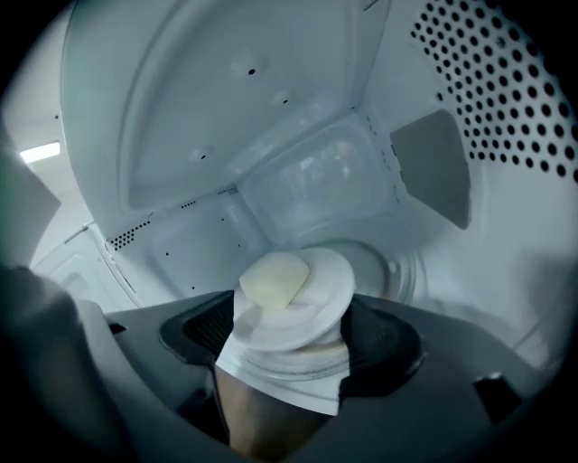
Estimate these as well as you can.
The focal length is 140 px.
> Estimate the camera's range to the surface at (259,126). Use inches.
6.3 inches
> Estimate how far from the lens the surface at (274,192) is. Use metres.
0.276 metres
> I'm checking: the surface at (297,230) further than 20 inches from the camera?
Nope
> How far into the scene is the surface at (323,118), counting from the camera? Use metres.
0.165 metres
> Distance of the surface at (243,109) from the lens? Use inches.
4.7 inches
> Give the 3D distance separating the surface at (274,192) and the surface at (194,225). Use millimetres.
163 millimetres
